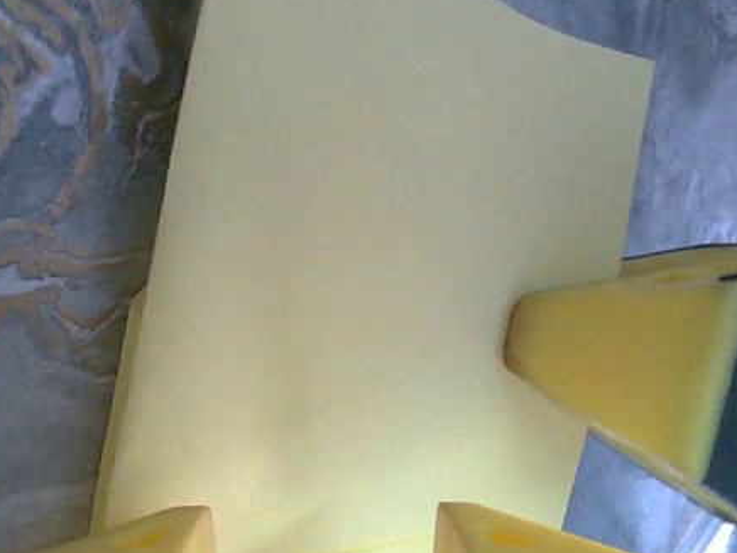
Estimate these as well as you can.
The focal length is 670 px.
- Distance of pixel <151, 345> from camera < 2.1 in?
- no
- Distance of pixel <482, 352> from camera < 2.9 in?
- no
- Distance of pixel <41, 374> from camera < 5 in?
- yes
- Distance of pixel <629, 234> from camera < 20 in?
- yes
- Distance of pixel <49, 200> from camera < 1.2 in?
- no
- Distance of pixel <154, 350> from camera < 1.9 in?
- no
